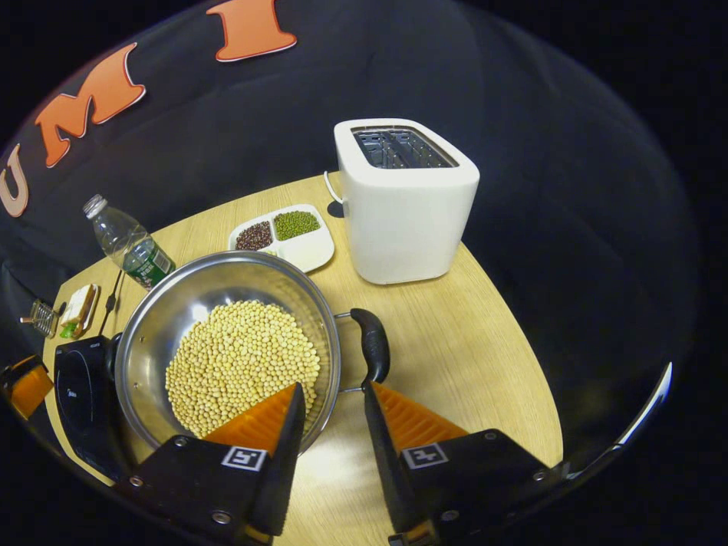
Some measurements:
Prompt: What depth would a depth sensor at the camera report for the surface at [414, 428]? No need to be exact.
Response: 9 cm.

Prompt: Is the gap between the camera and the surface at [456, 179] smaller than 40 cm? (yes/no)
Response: Yes.

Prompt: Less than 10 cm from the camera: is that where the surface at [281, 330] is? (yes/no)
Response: No.

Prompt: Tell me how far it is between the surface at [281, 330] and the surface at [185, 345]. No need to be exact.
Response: 14 cm.

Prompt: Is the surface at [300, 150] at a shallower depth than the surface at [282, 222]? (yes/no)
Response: No.

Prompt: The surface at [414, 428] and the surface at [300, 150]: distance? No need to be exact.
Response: 59 cm.

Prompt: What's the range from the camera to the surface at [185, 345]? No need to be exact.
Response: 24 cm.

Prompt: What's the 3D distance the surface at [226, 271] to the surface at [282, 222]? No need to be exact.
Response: 16 cm.

